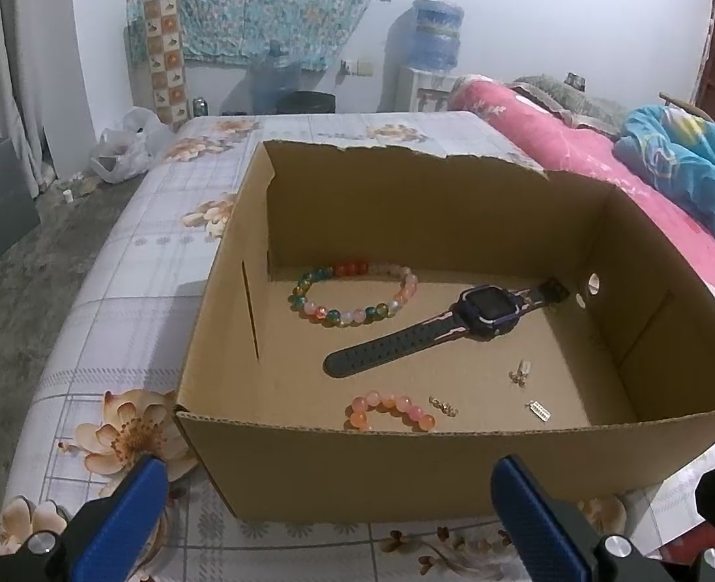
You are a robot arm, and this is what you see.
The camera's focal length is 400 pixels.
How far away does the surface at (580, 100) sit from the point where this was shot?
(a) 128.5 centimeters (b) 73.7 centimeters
b
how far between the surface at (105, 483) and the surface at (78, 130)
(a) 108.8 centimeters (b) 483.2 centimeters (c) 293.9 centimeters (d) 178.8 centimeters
d
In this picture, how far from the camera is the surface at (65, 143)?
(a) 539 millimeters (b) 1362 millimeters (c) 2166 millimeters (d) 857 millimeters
b
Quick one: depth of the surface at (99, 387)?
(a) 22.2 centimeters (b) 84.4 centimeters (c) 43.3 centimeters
a
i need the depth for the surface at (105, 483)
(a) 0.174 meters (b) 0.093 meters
a
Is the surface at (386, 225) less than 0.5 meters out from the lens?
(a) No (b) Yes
b
